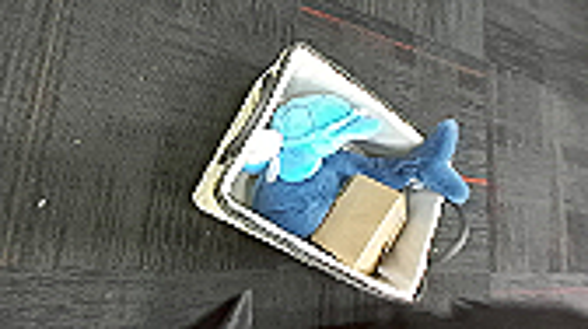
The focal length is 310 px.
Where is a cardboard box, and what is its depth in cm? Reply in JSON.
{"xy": [362, 222], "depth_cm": 48.8}
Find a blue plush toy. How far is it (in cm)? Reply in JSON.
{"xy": [316, 162], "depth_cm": 46.7}
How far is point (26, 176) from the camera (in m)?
0.468
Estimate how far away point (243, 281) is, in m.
0.586
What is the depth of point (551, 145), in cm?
106.0
